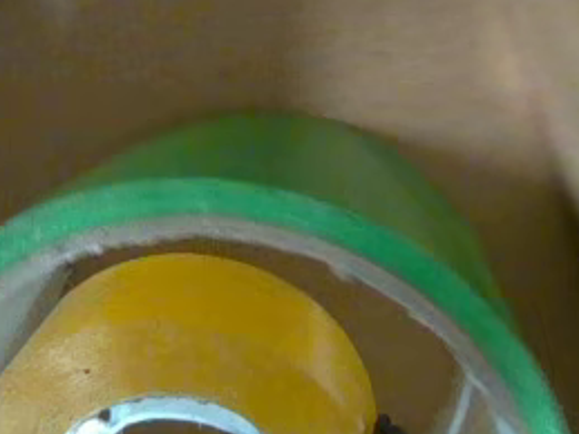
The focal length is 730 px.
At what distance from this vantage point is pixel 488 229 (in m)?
0.13

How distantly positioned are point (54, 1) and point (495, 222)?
0.284 feet

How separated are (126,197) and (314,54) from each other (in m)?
0.06

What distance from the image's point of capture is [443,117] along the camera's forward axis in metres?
0.12

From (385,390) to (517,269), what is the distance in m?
0.03

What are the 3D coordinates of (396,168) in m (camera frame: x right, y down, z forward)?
(0.018, -0.008, 0.118)

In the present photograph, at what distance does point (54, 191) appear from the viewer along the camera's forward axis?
13.6 cm

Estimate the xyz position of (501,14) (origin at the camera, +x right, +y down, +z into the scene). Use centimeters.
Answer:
(3.6, -3.4, 11.9)

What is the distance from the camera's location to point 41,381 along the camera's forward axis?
0.09 metres

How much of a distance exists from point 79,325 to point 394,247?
0.126ft

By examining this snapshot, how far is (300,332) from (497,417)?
26mm

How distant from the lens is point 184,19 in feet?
0.41

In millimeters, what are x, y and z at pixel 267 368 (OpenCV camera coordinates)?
(-2, 17, 85)

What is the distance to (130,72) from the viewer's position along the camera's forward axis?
128mm

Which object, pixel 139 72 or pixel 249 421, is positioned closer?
pixel 249 421

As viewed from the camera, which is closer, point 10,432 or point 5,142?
point 10,432

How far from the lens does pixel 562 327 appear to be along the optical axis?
0.14 meters

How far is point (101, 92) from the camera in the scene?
0.424 ft

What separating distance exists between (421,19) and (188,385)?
0.07 metres

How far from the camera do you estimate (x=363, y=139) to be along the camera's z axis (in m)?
0.12
